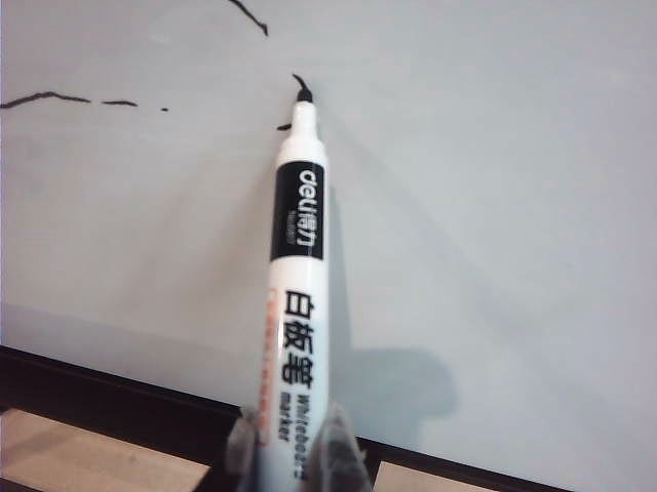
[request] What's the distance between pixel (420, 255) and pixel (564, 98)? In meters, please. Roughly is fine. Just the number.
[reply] 0.07
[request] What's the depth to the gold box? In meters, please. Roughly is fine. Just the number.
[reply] not in this picture
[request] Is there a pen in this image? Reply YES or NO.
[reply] YES
